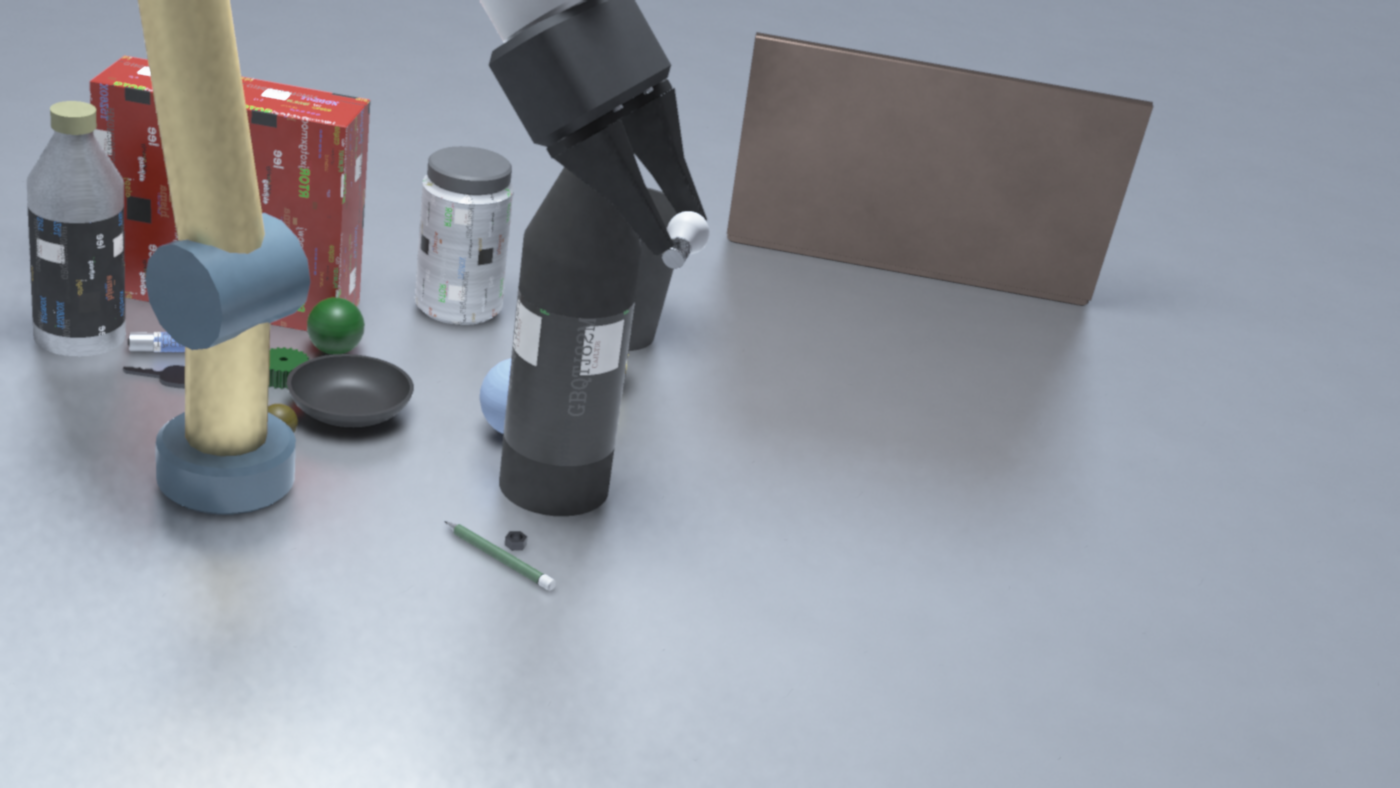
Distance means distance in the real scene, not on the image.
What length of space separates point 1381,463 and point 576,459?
675 millimetres

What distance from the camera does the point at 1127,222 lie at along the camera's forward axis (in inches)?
71.78

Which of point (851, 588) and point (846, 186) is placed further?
point (846, 186)

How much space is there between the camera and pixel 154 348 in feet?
4.327

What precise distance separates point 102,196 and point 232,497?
0.850 feet

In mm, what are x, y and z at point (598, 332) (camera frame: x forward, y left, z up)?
(1146, 65, 39)

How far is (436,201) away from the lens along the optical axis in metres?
1.379

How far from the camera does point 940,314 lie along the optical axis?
157.1 cm

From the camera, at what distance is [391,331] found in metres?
1.404

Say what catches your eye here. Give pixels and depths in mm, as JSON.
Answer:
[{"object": "battery", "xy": [153, 342], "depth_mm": 1317}, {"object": "bowl", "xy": [350, 389], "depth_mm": 1309}]

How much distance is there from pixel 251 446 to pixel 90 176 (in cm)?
24.6

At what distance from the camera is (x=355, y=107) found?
4.381 ft

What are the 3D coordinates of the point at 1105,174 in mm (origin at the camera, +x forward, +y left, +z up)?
(1534, -345, 187)

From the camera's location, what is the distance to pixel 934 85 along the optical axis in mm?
1505

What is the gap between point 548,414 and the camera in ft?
3.845

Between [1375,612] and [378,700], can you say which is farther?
[1375,612]

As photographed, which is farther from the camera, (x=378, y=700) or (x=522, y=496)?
(x=522, y=496)

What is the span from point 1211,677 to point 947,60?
3.979 ft
